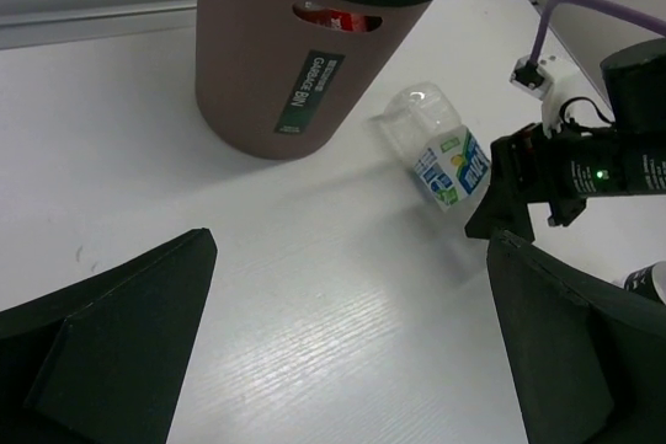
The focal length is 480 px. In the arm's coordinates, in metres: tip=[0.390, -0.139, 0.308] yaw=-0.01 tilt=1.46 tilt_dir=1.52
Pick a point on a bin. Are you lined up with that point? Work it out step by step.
Bin: pixel (282, 78)
Going straight down, the gripper lands at: (233, 397)
Error right in the picture ≈ -0.009 m, after correcting for the viewing angle (in raw pixels, the point is right of the landing spot)
Error up in the picture ≈ 0.205 m
Picture right, in the arm's axes = (cos(yaw), sin(yaw)) = (cos(-0.01), sin(-0.01)) = (1.000, -0.010)
Picture up, in the arm's axes = (-sin(yaw), cos(yaw)) = (0.010, 1.000)
Move = error right × picture right + error up × picture up = -0.009 × (1.000, -0.010) + 0.205 × (0.010, 1.000) = (-0.007, 0.205) m
New position = tip + move = (0.390, -0.139) + (-0.007, 0.205) = (0.383, 0.066) m
Length of the move = √((-0.007)² + 0.205²) = 0.205 m
Lined up (within 0.02 m)? 0.205 ≥ 0.02, so no
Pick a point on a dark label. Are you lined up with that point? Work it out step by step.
Dark label: pixel (320, 68)
Going straight down, the gripper lands at: (233, 397)
Error right in the picture ≈ 0.016 m
Error up in the picture ≈ 0.204 m
Picture right, in the arm's axes = (cos(yaw), sin(yaw)) = (cos(-0.01), sin(-0.01)) = (1.000, -0.010)
Picture up, in the arm's axes = (-sin(yaw), cos(yaw)) = (0.010, 1.000)
Move = error right × picture right + error up × picture up = 0.016 × (1.000, -0.010) + 0.204 × (0.010, 1.000) = (0.018, 0.204) m
New position = tip + move = (0.390, -0.139) + (0.018, 0.204) = (0.408, 0.065) m
Length of the move = √(0.018² + 0.204²) = 0.205 m
Lined up (within 0.02 m)? 0.205 ≥ 0.02, so no
